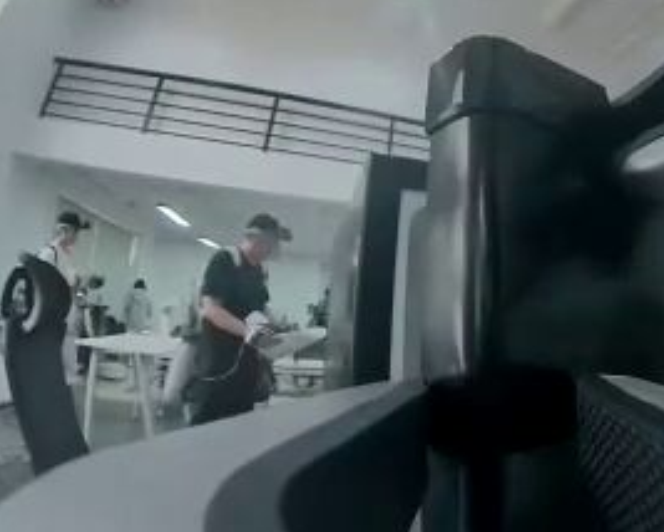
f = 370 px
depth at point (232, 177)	467cm
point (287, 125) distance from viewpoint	474cm
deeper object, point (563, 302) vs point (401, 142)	point (401, 142)
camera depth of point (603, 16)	398cm
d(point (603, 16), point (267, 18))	517cm
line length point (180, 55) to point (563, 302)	569cm
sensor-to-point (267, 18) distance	475cm
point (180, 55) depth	470cm
